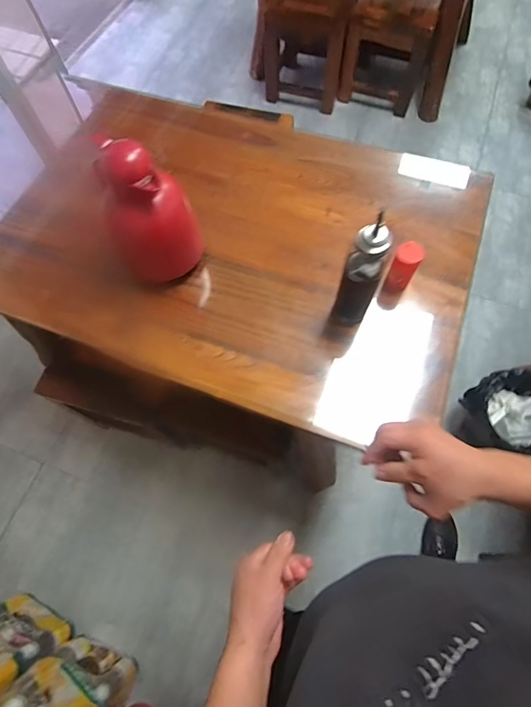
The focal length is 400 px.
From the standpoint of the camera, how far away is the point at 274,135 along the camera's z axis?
96.7 centimetres

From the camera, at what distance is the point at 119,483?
1.449 metres

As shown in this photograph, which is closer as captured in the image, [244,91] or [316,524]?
[316,524]

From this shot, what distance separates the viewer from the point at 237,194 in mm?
904

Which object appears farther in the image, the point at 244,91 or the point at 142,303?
the point at 244,91

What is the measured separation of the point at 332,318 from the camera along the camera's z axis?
74.5 centimetres

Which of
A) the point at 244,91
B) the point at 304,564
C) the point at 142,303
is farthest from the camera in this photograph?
the point at 244,91

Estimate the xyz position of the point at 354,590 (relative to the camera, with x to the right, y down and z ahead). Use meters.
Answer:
(0.099, 0.264, 0.442)

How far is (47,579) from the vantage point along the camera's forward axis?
1.332 metres

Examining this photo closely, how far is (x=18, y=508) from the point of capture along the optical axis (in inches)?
55.60

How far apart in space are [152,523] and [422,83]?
2.412m

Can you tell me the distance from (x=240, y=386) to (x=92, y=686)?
3.062 ft

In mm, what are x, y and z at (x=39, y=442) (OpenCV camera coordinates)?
(-861, 339, 1511)

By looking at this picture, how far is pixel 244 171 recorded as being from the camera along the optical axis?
3.045 ft

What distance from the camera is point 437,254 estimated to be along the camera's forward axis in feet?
2.719

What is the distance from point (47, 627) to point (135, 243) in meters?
1.212

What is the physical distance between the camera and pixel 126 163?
623 millimetres

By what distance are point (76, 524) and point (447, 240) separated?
4.797ft

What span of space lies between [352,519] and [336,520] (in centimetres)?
5.3

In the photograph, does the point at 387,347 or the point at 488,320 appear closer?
the point at 387,347

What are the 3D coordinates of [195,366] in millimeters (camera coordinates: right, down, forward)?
(-132, 24, 750)

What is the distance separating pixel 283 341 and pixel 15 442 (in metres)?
1.298

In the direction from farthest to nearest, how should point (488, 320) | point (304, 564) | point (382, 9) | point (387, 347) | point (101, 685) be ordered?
point (382, 9), point (488, 320), point (101, 685), point (387, 347), point (304, 564)
